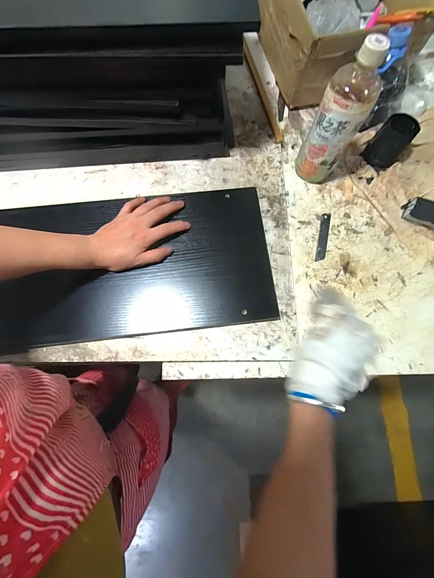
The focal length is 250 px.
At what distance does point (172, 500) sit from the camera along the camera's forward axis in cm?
108.1

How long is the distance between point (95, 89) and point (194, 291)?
1.039 feet

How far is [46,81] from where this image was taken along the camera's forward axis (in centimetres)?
33.2

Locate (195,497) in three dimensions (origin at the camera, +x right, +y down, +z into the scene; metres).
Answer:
(-0.095, 0.899, 1.068)

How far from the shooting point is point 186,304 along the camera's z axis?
15.20 inches

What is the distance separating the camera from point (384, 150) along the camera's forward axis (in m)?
0.444

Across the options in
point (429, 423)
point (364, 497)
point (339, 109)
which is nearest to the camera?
point (339, 109)

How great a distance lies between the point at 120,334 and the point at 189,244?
0.177 meters

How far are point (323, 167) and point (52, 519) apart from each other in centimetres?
53.3

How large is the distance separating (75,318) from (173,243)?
187mm

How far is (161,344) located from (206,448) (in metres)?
1.026

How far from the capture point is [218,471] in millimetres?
1100

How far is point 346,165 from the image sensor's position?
19.18 inches

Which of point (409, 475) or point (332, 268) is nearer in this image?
point (332, 268)

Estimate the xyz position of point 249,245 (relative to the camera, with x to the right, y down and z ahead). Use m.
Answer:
(0.053, -0.071, 0.408)

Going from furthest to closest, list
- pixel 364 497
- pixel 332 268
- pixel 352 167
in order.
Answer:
pixel 364 497 > pixel 352 167 > pixel 332 268

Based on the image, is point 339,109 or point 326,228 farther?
point 326,228

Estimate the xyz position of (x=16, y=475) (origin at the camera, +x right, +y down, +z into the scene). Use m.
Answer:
(-0.121, 0.112, 0.149)

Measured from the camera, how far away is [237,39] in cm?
29.7

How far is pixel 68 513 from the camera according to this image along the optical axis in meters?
0.159

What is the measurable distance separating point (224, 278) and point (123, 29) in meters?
0.322

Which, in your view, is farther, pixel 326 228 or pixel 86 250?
pixel 326 228

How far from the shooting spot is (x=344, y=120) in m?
0.349
